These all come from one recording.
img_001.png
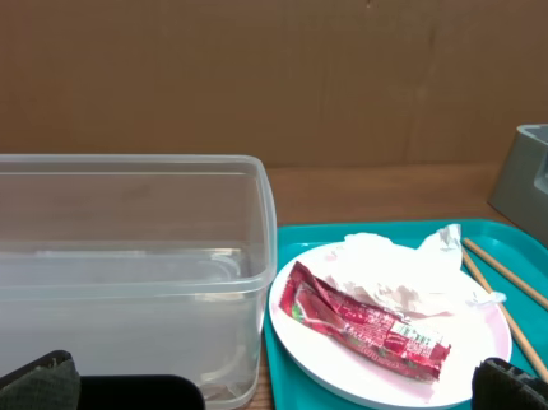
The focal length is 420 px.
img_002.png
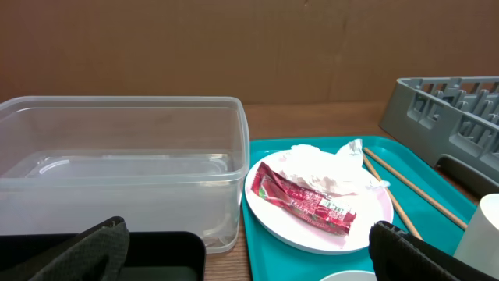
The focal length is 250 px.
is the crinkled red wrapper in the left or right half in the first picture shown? right
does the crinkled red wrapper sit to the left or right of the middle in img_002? right
